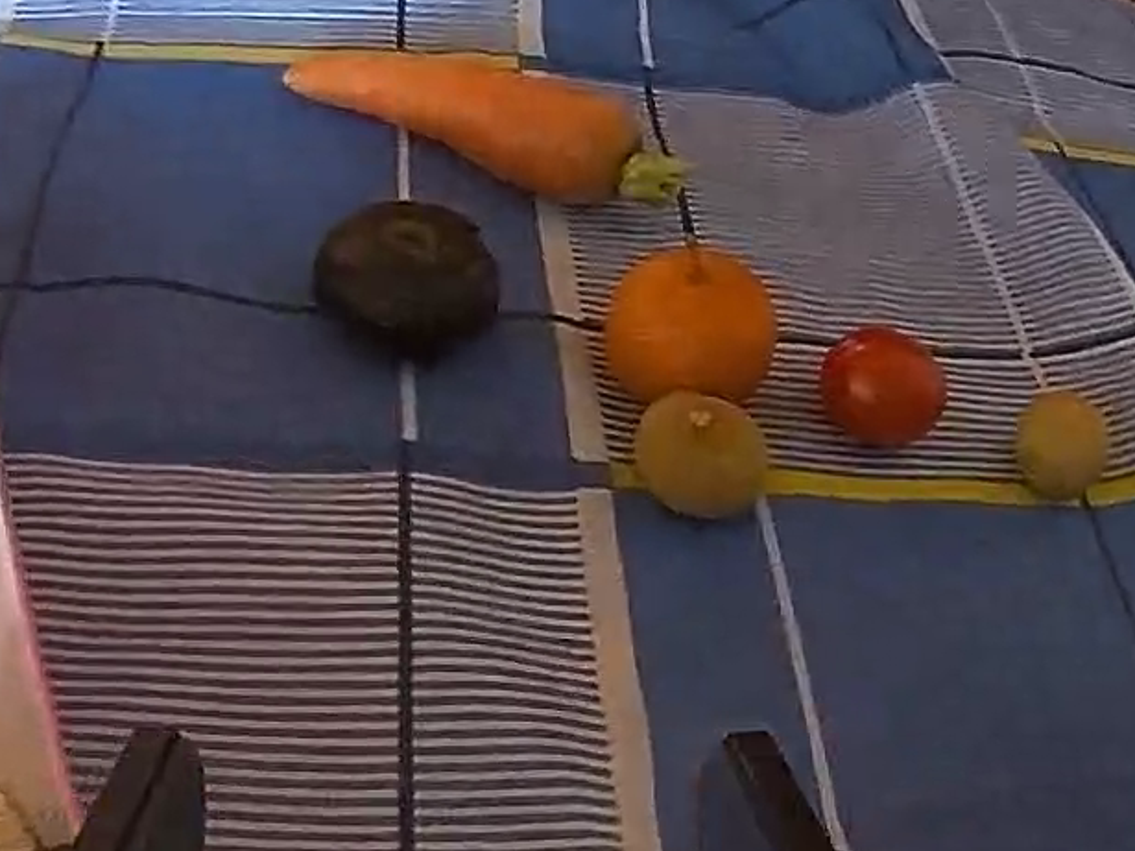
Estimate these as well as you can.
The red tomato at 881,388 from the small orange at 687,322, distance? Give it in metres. About 0.050 metres.
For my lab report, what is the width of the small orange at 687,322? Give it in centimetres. 3.9 centimetres or so.
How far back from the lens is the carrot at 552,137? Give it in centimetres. Roughly 28.6 centimetres.
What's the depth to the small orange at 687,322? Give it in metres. 0.238 metres or so.
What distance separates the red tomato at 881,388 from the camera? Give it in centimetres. That's 24.6 centimetres.
